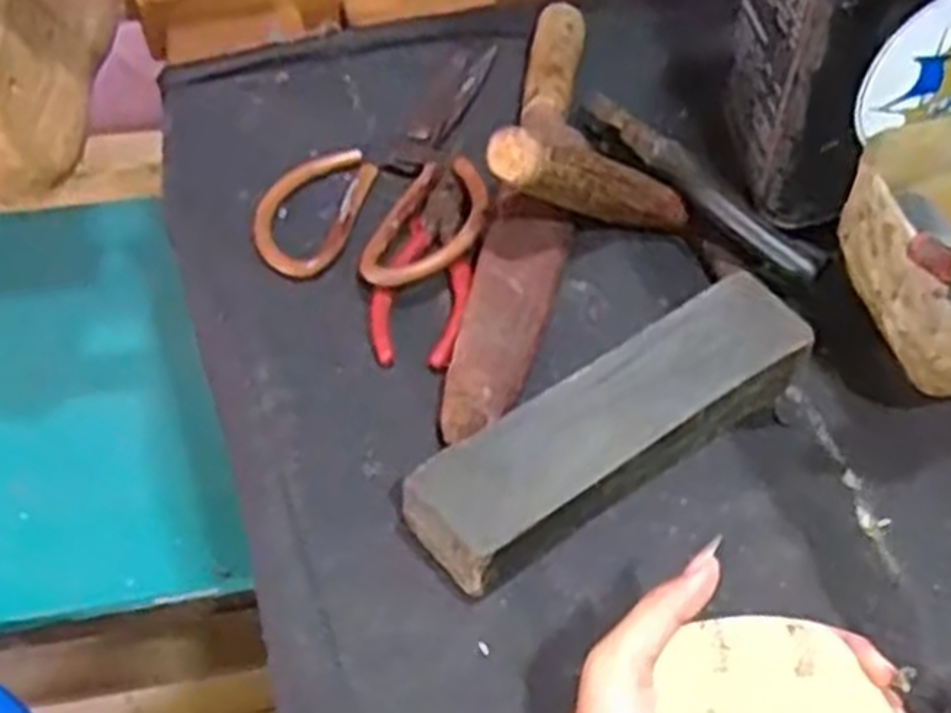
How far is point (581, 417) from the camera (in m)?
0.466
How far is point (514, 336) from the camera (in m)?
0.510
